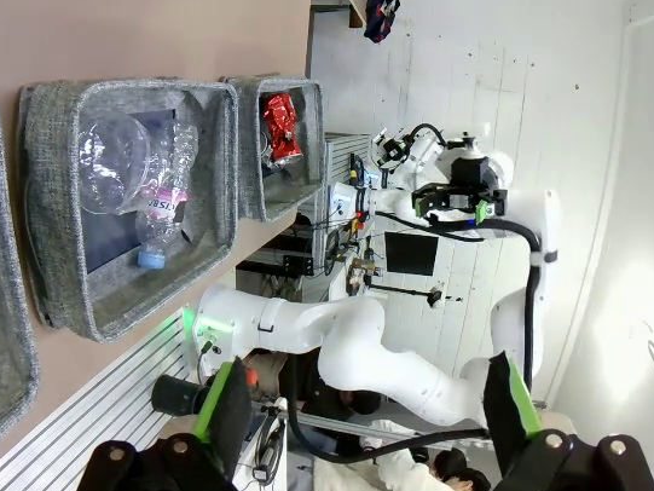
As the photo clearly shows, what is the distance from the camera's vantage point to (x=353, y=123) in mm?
3506

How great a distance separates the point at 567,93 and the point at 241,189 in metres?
3.27

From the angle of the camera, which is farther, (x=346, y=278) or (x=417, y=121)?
(x=417, y=121)

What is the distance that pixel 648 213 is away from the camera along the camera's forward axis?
235.6 cm

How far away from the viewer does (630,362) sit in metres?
2.35

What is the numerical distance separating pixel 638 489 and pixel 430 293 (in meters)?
3.30

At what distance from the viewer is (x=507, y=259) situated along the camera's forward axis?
136.68 inches

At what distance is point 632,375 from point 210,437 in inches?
120.64

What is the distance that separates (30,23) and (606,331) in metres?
3.58

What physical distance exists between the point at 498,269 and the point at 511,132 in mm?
1147

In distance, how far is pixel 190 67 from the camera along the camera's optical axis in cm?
53.3

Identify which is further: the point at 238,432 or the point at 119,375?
the point at 119,375

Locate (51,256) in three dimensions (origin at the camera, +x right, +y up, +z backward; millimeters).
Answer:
(-227, -8, -312)

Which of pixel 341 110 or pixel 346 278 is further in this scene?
pixel 341 110

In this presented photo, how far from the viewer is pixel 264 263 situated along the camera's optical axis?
7.058ft

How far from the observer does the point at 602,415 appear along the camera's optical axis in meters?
2.60

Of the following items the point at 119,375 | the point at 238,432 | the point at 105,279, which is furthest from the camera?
the point at 119,375

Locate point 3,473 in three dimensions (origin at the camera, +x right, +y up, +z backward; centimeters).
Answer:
(-43.6, -29.8, -40.9)

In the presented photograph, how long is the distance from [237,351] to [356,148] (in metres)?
1.70

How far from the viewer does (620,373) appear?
2468mm

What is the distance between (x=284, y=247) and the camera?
2.23 metres

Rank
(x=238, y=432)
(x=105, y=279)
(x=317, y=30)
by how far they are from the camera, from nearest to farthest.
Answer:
1. (x=238, y=432)
2. (x=105, y=279)
3. (x=317, y=30)

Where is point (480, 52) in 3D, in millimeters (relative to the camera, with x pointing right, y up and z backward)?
(1200, 1532, -3094)
